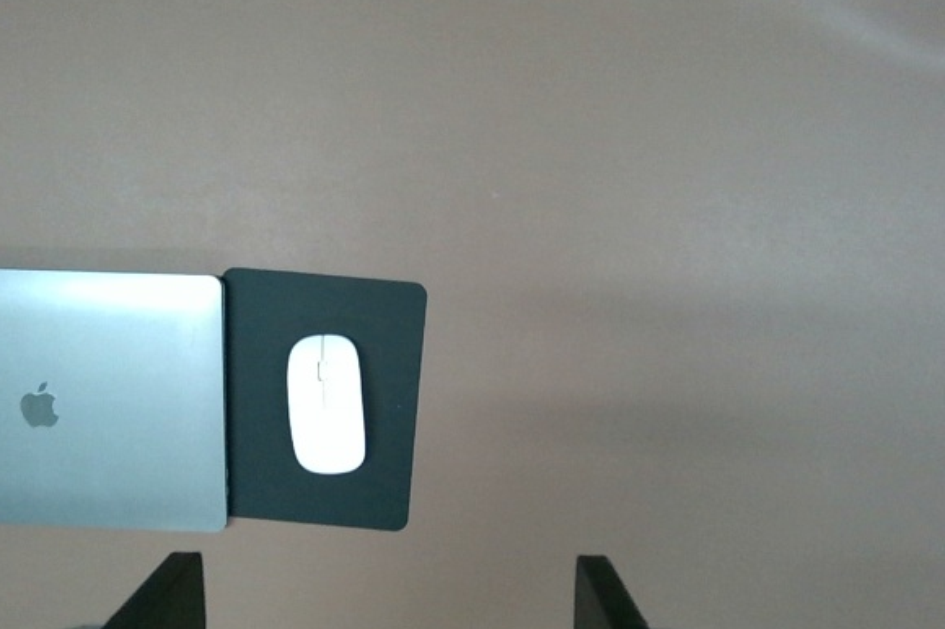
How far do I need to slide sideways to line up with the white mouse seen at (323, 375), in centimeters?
Left 7.3 centimeters
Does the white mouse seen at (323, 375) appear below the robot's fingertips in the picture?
No
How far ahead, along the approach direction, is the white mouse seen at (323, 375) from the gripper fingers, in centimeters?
33.4 centimeters
